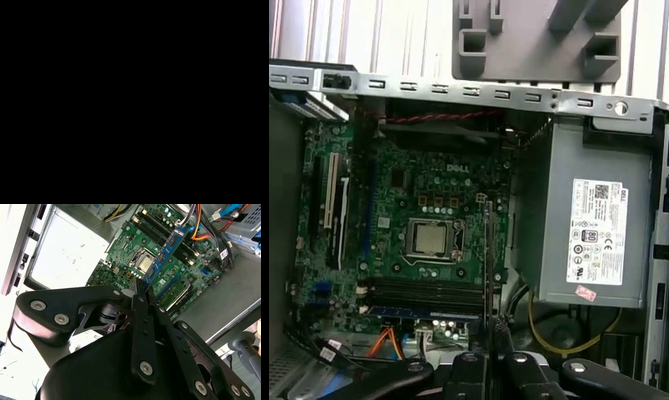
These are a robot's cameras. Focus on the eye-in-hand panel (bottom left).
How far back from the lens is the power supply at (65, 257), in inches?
9.0 in
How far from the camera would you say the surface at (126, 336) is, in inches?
3.5 in
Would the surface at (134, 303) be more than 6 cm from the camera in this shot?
yes
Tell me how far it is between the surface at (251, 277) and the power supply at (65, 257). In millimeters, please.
335 mm
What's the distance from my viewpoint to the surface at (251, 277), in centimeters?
30.8 cm
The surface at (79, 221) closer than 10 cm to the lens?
no
